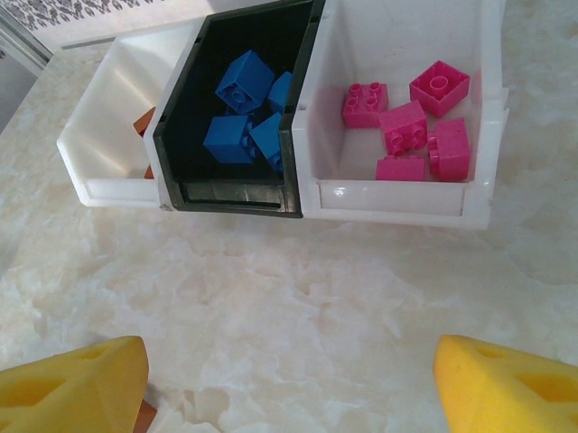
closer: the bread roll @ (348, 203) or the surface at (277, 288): bread roll not visible
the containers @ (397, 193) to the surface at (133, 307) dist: 24.7 centimetres
